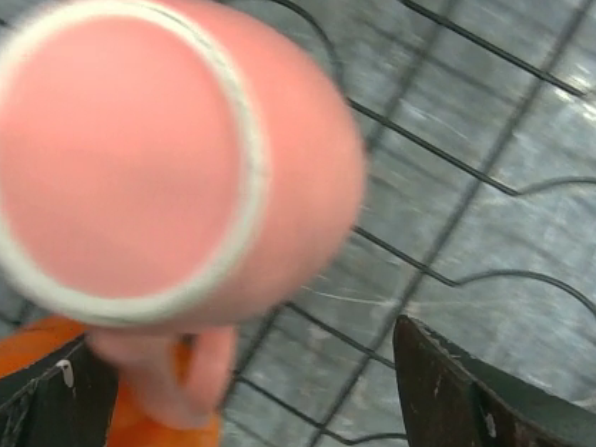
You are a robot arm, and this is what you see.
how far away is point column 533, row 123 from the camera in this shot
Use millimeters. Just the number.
205
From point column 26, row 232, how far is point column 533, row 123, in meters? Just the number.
0.174
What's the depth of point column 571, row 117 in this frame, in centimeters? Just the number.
20.3
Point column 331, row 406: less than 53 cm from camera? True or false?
true
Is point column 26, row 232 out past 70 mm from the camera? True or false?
true
